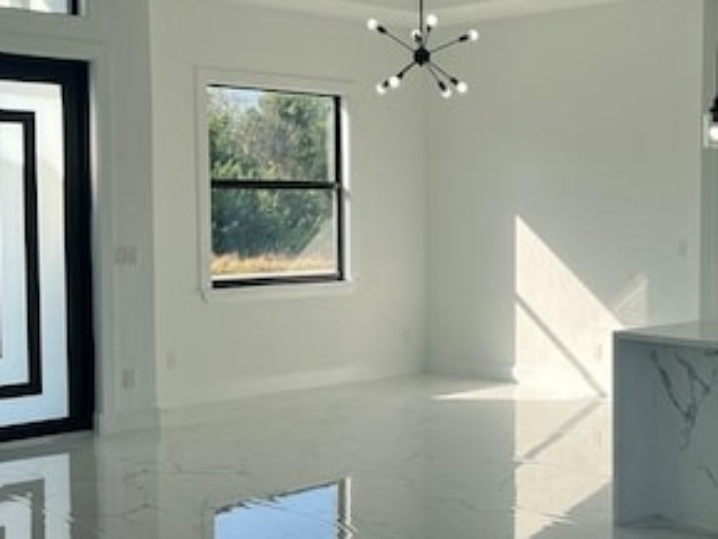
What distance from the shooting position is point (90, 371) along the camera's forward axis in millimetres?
7650

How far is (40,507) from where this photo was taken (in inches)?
232

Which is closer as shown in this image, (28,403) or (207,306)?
(28,403)

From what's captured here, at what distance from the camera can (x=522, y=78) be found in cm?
914

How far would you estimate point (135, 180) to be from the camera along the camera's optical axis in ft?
25.1

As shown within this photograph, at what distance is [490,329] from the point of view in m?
9.52

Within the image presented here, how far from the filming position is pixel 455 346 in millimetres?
9831

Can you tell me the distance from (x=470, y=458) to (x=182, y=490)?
1615 mm

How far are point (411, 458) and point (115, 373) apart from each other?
2093 millimetres

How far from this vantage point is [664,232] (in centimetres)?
817

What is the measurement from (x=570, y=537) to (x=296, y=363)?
4.54 metres

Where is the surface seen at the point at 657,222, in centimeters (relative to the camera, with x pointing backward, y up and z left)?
(-822, 34, -215)

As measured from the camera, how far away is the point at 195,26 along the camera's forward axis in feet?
28.2

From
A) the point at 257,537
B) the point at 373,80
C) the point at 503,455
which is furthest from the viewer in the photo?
the point at 373,80

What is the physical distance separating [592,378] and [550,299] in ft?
2.37

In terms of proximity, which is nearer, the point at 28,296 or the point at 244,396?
the point at 28,296

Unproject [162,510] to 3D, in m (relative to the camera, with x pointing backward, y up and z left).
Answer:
(-5.75, -1.16, 0.92)

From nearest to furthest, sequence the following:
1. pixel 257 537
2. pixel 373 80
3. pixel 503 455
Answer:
1. pixel 257 537
2. pixel 503 455
3. pixel 373 80

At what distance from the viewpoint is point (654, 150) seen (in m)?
8.20

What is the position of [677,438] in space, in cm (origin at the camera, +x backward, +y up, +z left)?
(-519, -78, -146)

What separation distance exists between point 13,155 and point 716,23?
4640 millimetres

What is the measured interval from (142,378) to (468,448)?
2237 millimetres
